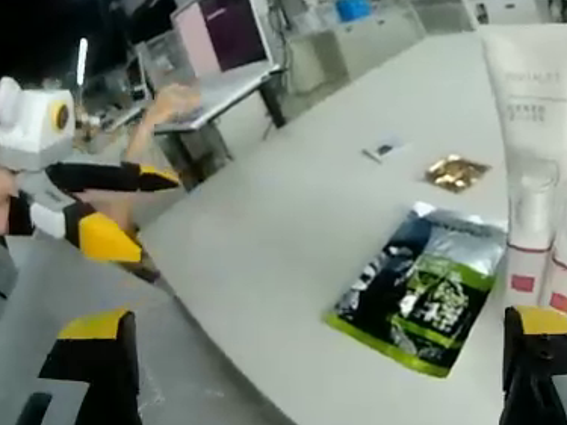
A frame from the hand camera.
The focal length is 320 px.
### Could you estimate how far the spot at column 545, row 102 is from the camera?
4.5in

### Is the camera closer to the spot at column 519, row 215 than to the spot at column 203, row 121?
Yes

### Please report the distance between the lens and the spot at column 410, row 369.
7.6in

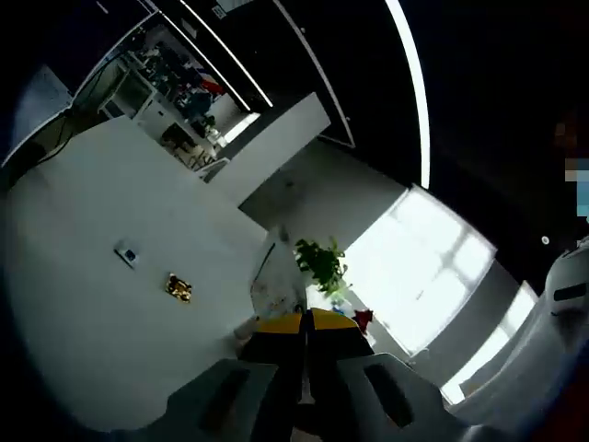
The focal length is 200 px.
### Could you estimate how far the spot at column 163, row 240 is from the camera?
16.4in

### Is the camera closer to the spot at column 426, row 105 than to the spot at column 389, row 270?
Yes

### Please report the distance between the lens and the spot at column 432, row 249.
85.8in

